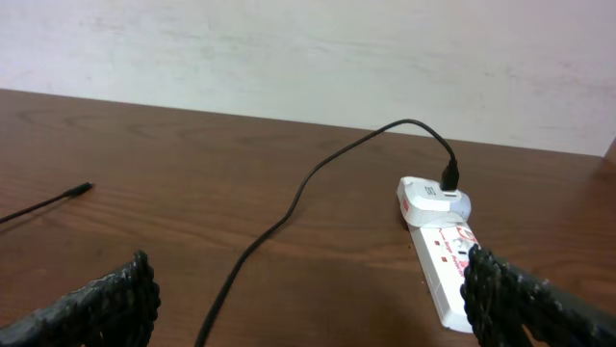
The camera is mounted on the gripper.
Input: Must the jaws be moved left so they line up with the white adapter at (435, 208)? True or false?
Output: false
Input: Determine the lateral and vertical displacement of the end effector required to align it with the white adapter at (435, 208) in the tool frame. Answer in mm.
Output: 134 right / 98 down
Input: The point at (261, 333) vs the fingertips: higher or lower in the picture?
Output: lower
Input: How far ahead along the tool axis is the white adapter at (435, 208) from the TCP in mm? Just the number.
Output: 209
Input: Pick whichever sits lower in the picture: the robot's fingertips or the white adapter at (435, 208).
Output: the robot's fingertips
